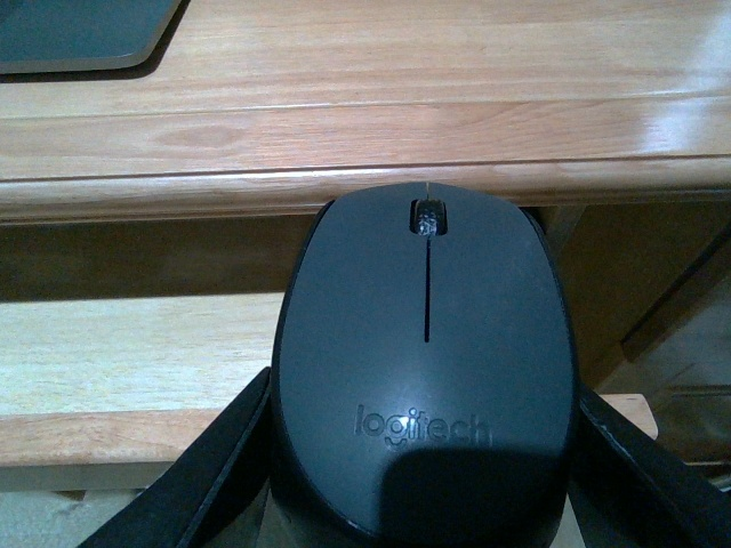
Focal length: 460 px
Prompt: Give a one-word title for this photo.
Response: Mouse

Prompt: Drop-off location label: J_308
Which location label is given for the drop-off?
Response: The drop-off location label is J_308.

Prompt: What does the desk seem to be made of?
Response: The desk seems to be made of varnished wood.

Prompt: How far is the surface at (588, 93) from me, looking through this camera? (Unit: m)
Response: The depth is 0.198 m.

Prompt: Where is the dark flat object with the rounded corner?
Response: On the wooden desktop

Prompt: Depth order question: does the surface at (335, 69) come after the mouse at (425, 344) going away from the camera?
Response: Yes

